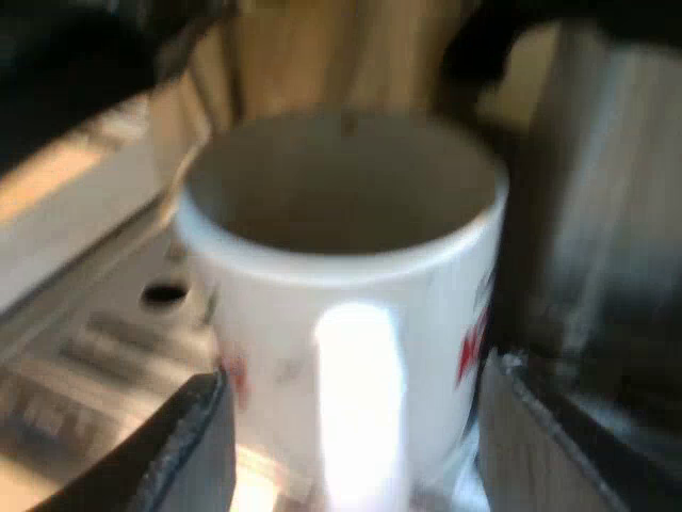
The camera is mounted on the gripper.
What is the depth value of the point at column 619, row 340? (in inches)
about 9.6 inches

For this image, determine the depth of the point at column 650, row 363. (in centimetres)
about 23.6 centimetres

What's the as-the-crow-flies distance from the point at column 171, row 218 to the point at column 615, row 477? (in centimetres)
about 26.1 centimetres

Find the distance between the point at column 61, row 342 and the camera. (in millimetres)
about 243 millimetres

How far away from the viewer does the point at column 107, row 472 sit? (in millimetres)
about 79 millimetres

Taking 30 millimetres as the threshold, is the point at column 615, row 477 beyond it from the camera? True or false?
true

